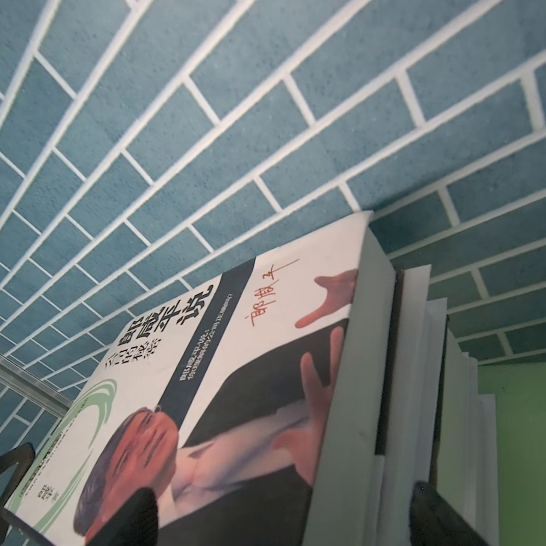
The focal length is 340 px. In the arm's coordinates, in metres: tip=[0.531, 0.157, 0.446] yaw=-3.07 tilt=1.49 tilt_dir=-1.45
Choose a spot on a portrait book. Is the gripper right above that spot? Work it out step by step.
Portrait book: at (205, 410)
Going straight down, the gripper lands at: (277, 506)
Gap right in the picture ≈ -0.038 m
Gap up in the picture ≈ 0.053 m
Picture right, in the arm's axes = (cos(yaw), sin(yaw)) = (cos(-3.07), sin(-3.07)) = (-0.997, -0.072)
Picture up, in the arm's axes = (-sin(yaw), cos(yaw)) = (0.072, -0.997)
Move = gap right · picture right + gap up · picture up = -0.038 · (-0.997, -0.072) + 0.053 · (0.072, -0.997) = (0.042, -0.050) m
New position = tip + move = (0.531, 0.157) + (0.042, -0.050) = (0.573, 0.107) m
Length of the move = √(0.042² + (-0.050)²) = 0.065 m
Lined up (within 0.02 m)? 0.065 ≥ 0.02, so no
